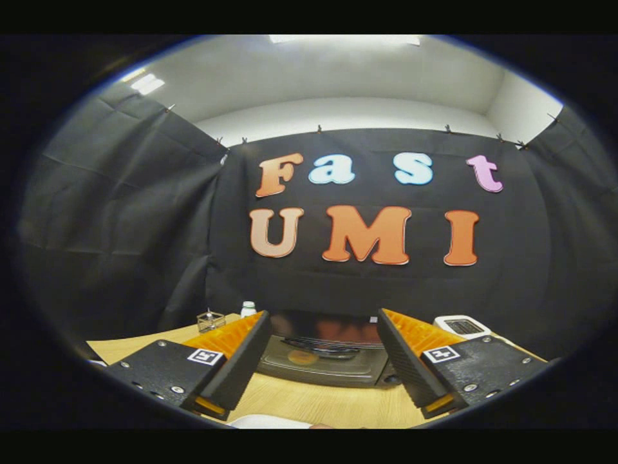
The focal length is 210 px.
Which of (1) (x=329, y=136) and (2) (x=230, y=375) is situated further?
(1) (x=329, y=136)

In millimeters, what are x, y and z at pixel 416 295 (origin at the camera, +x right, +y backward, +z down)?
(465, -790, 314)

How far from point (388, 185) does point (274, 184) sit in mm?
595

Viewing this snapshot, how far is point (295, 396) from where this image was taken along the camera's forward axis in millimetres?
310

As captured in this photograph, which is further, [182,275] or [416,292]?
[182,275]

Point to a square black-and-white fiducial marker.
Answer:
(205, 356)

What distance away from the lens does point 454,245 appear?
0.747 m

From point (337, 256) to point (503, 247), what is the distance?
2.640 feet

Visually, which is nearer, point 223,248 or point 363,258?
point 363,258

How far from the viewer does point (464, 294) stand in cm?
70.3

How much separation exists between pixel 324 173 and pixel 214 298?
3.648 ft

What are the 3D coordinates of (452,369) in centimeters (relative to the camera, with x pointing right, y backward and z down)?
(5.5, -5.0, 6.2)

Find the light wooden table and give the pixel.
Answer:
(319, 402)

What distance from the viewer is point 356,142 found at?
969 mm

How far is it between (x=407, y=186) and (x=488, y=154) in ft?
1.720

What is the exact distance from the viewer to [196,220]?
1217mm

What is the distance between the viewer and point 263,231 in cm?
111.7

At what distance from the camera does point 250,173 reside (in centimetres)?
120.3

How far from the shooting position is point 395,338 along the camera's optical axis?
3.79 inches
